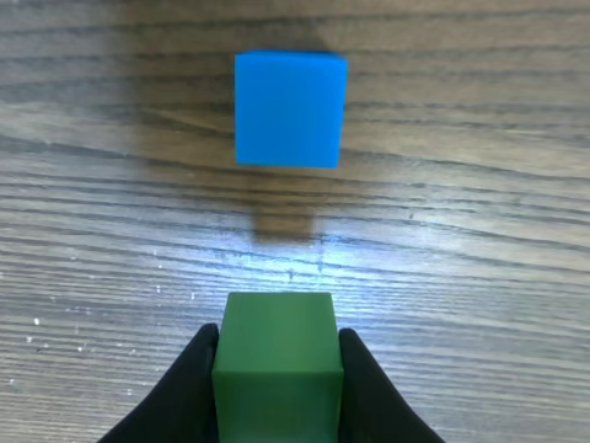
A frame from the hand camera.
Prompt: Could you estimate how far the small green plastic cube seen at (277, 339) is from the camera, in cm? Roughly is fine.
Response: Around 8 centimetres.

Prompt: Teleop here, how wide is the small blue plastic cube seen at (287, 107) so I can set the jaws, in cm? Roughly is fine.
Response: Around 3 centimetres.

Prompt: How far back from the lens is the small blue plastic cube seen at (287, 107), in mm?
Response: Around 97 millimetres.

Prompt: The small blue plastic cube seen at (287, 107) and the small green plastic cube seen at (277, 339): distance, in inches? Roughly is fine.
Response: Around 2 inches.

